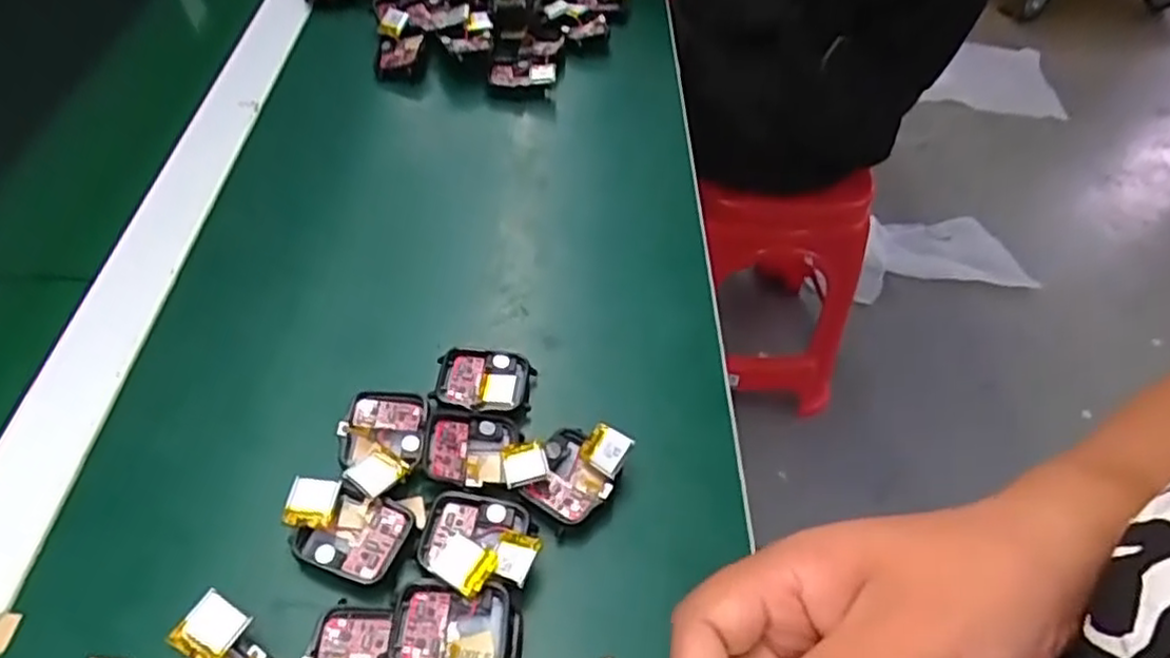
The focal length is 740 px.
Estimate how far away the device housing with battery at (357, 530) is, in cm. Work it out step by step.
Endpoints: (285, 502), (405, 543)
Actual size ≈ 5.3 cm
Apparent size = √((405 - 285)² + (543 - 502)²) = 127 px
Depth = focal length × actual size / apparent size = 740 × 5.3 / 127 = 30.9 cm
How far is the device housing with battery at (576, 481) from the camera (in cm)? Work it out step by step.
Endpoints: (605, 423), (554, 519)
Actual size ≈ 4.9 cm
Apparent size = √((605 - 554)² + (519 - 423)²) = 109 px
Depth = focal length × actual size / apparent size = 740 × 4.9 / 109 = 33.3 cm
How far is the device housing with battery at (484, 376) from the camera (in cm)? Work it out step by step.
Endpoints: (437, 376), (532, 385)
Actual size ≈ 4.7 cm
Apparent size = √((532 - 437)² + (385 - 376)²) = 95 px
Depth = focal length × actual size / apparent size = 740 × 4.7 / 95 = 36.6 cm
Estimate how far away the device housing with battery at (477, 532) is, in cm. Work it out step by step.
Endpoints: (418, 546), (542, 546)
Actual size ≈ 5.1 cm
Apparent size = 542 - 418 = 124 px
Depth = focal length × actual size / apparent size = 740 × 5.1 / 124 = 30.4 cm
